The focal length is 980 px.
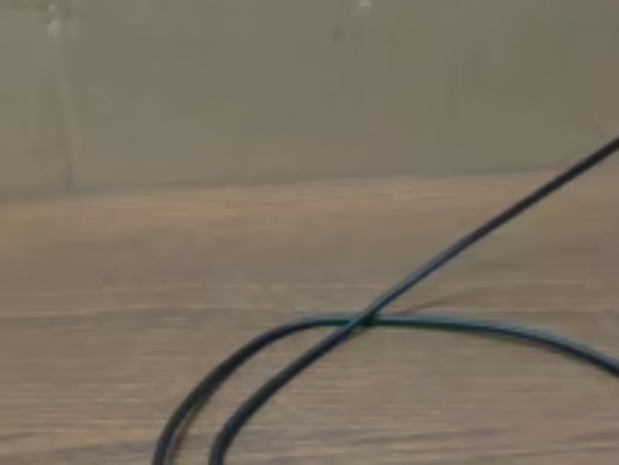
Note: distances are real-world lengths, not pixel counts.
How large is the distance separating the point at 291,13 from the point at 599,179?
21.1 cm

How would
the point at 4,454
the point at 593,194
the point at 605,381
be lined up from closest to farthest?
the point at 4,454 < the point at 605,381 < the point at 593,194

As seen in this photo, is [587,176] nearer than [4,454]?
No

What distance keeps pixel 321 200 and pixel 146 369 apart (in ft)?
0.648

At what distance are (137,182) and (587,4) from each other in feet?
0.971

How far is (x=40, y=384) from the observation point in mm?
443

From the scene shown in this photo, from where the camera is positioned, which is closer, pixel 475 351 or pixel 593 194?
pixel 475 351

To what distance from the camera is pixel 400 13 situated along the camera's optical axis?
0.593m

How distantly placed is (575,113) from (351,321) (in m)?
0.232

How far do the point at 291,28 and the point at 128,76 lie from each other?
10.7 cm

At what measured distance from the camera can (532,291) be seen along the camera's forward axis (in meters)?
0.501

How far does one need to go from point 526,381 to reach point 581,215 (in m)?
0.167

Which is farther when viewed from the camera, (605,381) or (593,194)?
(593,194)

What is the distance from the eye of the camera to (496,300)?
1.618 ft

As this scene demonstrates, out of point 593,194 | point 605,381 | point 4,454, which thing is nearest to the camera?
point 4,454

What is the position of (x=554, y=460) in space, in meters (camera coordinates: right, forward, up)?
(0.091, 0.386, -0.086)

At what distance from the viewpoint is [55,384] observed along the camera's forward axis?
44.3 cm

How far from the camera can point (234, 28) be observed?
597 millimetres

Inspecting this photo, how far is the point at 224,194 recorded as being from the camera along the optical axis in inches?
24.52

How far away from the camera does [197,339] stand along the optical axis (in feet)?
1.550

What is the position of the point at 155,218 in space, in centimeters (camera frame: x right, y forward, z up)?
(-9.5, 59.6, 0.8)

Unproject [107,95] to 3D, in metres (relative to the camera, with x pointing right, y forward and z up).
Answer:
(-0.130, 0.615, 0.088)

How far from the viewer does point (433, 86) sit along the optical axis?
612 mm
